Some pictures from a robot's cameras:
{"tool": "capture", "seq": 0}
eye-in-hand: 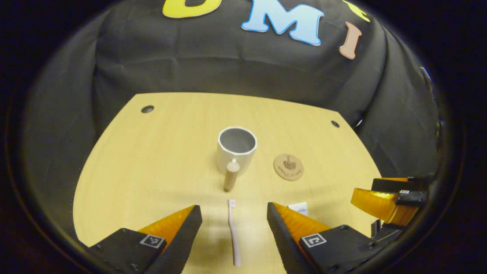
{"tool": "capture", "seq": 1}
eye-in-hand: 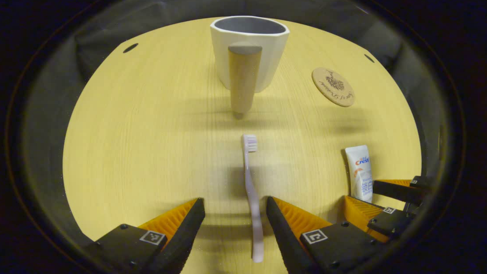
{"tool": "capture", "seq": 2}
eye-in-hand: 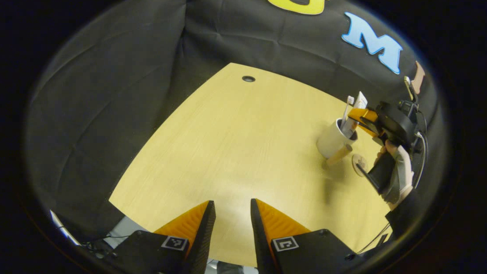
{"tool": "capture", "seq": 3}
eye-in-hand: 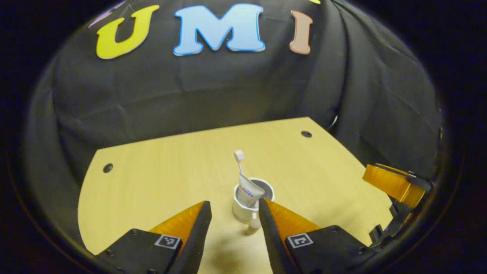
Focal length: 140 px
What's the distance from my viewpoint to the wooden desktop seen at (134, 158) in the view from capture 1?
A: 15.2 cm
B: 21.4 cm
A
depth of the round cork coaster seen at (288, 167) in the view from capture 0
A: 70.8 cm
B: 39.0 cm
B
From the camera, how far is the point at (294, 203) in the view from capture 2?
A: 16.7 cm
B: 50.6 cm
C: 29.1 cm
C
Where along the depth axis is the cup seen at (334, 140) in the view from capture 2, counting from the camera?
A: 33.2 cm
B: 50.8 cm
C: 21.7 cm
A
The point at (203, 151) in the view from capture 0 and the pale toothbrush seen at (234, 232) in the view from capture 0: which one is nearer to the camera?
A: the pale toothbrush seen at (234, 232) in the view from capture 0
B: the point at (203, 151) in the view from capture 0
A
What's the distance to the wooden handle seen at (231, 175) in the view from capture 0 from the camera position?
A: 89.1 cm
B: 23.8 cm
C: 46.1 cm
B
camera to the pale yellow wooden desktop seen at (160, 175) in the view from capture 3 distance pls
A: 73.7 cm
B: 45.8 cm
B
